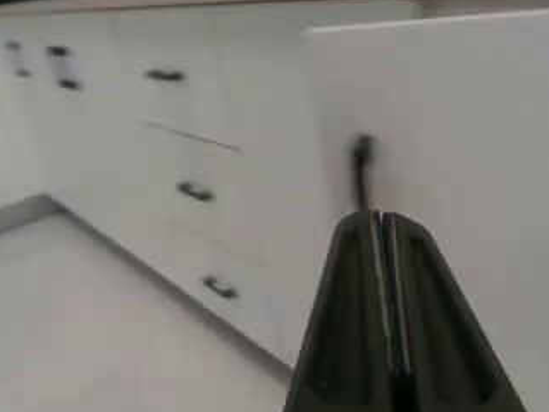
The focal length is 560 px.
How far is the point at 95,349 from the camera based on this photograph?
156.7 centimetres

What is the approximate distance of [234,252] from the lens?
3.558 ft

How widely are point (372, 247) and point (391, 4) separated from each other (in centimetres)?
49.7

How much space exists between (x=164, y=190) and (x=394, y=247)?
123.0 centimetres

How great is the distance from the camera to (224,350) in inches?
56.49

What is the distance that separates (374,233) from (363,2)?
20.62 inches

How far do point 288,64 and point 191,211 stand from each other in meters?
0.528

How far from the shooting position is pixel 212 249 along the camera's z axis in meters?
1.185

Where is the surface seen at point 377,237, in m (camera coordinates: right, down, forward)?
(0.021, 0.006, 0.112)

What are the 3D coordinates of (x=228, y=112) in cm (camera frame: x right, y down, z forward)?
(-7.1, -14.7, 93.2)

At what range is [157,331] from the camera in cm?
159.3

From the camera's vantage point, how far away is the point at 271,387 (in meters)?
1.262

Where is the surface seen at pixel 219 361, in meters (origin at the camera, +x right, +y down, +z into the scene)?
(-0.133, 0.389, 1.398)

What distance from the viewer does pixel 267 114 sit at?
0.831 m

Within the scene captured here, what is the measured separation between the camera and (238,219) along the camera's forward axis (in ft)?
3.386

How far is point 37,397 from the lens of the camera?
1.406 meters
